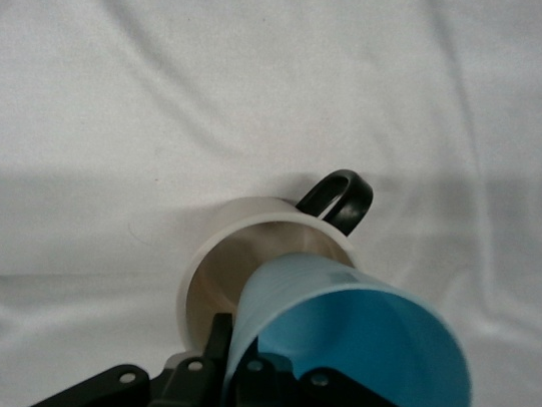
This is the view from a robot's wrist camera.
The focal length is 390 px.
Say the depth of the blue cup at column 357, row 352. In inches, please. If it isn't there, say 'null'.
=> 7.4 inches.
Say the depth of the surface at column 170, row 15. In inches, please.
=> 9.4 inches.
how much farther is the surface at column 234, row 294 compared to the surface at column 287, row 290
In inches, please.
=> 4.5 inches.
